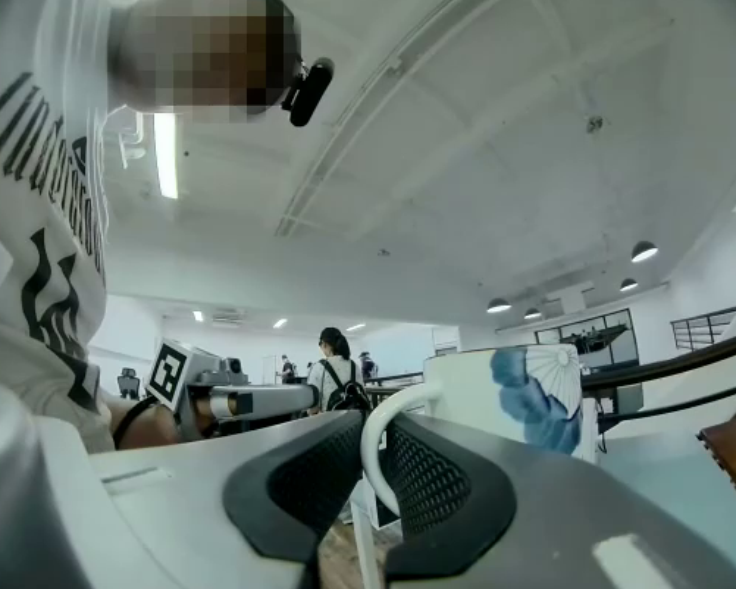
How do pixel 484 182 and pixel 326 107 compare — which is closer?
pixel 326 107

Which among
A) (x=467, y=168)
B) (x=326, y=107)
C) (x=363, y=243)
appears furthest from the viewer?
(x=363, y=243)

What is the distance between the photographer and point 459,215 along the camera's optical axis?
140.49 inches

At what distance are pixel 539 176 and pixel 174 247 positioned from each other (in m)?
5.516

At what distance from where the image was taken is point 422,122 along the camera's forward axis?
205.4 centimetres

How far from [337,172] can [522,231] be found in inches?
148.49

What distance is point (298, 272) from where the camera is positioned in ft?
11.679

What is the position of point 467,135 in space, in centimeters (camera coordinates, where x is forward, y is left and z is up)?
(216.8, -116.4, 189.8)

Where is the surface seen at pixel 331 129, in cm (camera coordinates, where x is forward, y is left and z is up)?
(187.8, 37.0, 160.7)

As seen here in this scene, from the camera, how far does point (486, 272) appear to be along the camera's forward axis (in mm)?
5463

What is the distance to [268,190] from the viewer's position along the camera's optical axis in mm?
2686

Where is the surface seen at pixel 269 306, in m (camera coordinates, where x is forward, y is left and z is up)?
(3.206, 1.492, -0.172)

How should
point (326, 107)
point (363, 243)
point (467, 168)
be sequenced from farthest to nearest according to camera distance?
point (363, 243), point (467, 168), point (326, 107)

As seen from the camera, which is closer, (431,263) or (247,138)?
(247,138)

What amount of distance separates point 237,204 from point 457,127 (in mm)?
3059

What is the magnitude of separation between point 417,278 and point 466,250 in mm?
1254

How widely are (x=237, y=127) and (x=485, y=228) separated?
4.217m

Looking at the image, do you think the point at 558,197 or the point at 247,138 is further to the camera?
the point at 558,197

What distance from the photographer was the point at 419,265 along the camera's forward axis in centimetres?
500.7

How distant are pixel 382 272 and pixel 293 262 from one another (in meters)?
1.797

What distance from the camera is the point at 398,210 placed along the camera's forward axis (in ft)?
11.398

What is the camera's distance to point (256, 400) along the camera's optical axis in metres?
0.192

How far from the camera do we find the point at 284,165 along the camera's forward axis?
7.800ft
